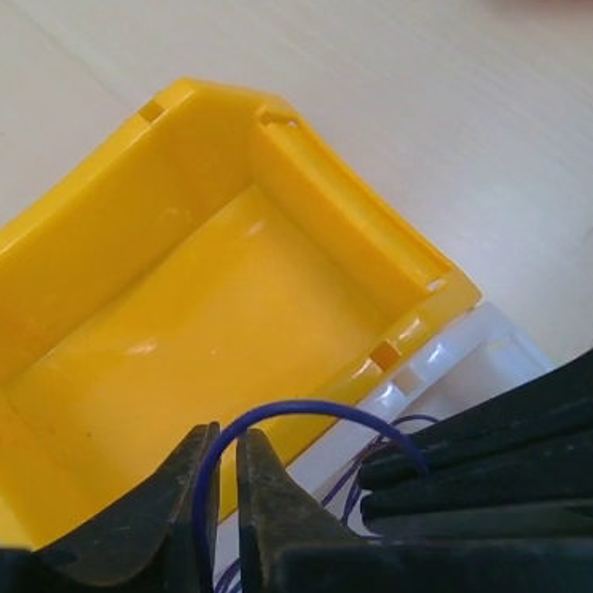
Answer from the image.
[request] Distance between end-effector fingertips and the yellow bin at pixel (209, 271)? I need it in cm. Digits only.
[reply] 13.6
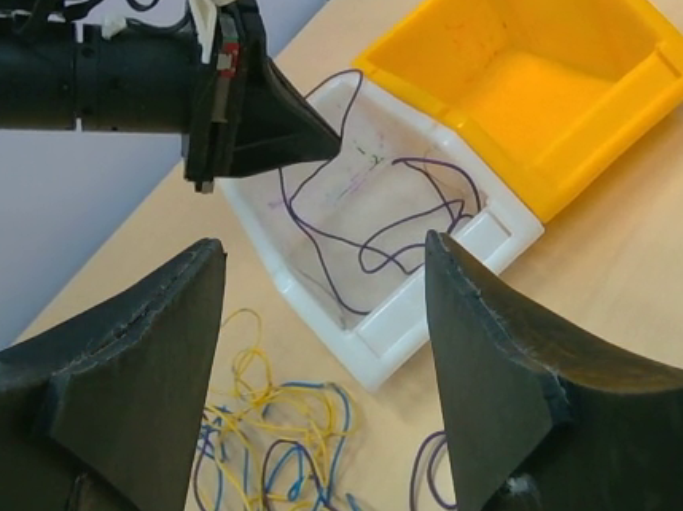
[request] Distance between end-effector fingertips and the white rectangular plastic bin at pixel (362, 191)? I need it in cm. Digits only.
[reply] 31.3
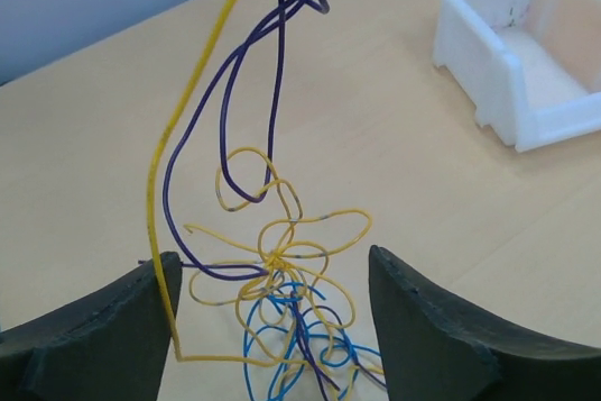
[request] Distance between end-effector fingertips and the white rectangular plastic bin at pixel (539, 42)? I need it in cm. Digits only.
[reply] 43.4
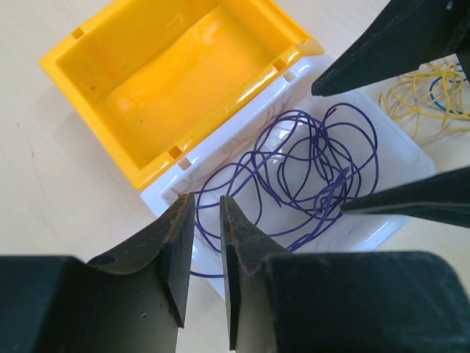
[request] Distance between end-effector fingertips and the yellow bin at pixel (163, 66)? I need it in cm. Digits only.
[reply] 17.9
